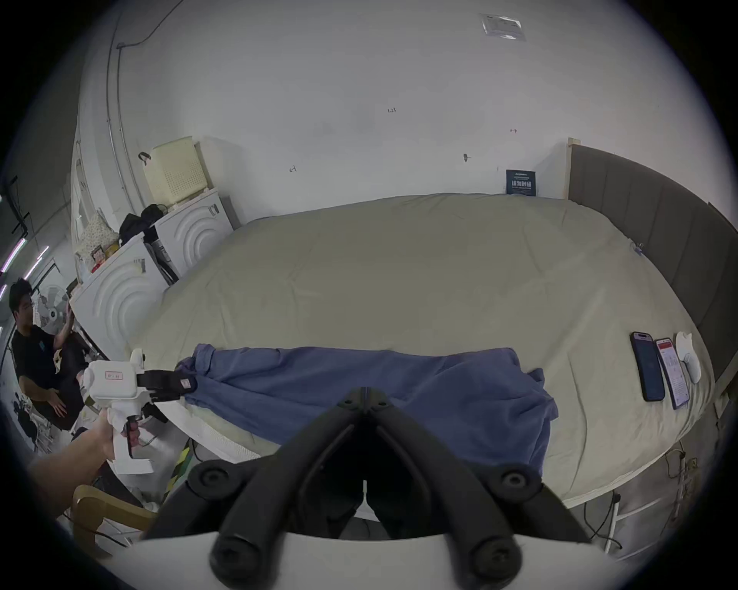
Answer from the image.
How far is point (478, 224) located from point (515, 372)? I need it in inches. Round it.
Close to 22 in.
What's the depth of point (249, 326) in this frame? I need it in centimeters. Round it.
Approximately 45 cm.
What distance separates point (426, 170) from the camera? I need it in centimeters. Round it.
99 cm from the camera.
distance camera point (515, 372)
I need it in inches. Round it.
It's 9 in away.
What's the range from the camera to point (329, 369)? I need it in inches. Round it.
12 in or so.
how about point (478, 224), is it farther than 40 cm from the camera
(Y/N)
Y
